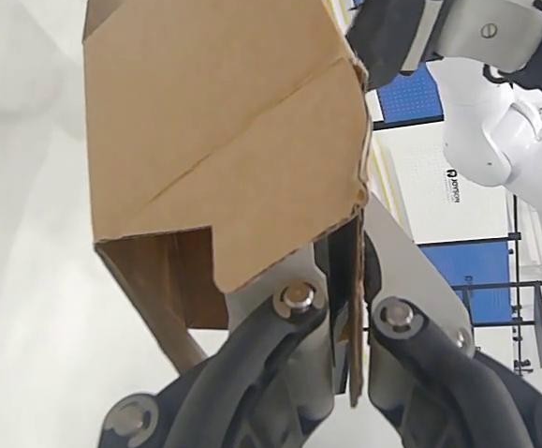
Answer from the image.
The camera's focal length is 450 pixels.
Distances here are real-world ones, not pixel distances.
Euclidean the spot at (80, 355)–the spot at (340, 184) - 27.3 cm
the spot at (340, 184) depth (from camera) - 8.7 cm
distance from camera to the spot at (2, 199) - 26.5 cm
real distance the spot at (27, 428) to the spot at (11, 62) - 20.4 cm
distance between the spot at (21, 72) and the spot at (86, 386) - 19.5 cm
